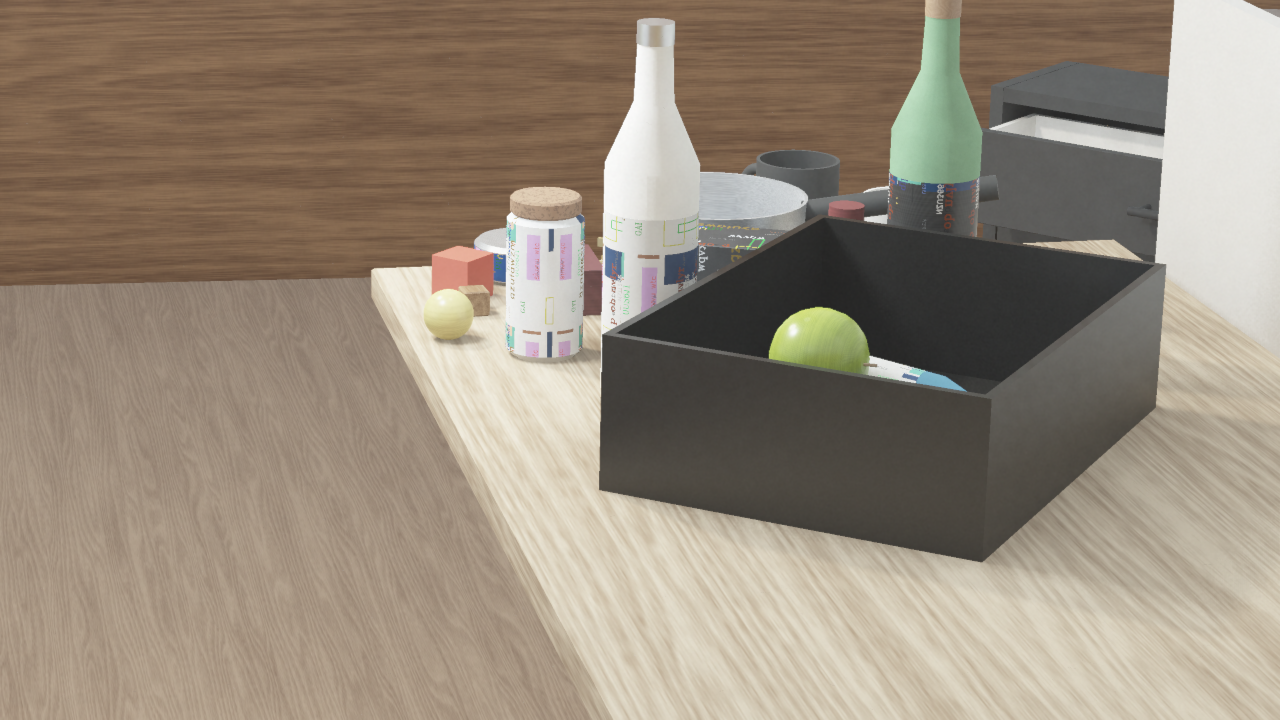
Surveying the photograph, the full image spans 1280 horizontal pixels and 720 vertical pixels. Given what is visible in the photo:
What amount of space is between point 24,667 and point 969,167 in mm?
1728

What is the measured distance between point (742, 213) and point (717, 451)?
2.070ft

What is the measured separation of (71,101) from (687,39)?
1.077 metres

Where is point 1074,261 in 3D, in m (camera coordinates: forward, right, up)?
(2.540, 0.349, 0.079)

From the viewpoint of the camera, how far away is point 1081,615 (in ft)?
6.939

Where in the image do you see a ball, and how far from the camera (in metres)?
(448, 314), 2.658 metres

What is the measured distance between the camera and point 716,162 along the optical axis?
5.656 meters

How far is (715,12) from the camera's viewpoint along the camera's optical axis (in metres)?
5.573

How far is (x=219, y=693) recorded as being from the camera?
384.3 centimetres

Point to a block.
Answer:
(462, 269)

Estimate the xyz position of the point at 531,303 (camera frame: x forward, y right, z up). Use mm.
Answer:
(2608, -89, 47)

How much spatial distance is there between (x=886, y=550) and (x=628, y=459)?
0.211 metres

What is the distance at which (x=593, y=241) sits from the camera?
18.577 ft

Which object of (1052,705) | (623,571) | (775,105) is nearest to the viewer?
(1052,705)

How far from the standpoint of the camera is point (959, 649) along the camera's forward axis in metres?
2.053

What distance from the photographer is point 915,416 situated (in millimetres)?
2199

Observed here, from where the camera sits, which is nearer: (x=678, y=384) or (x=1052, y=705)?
(x=1052, y=705)

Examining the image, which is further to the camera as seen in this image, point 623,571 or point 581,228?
point 581,228

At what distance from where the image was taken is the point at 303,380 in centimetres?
503.6
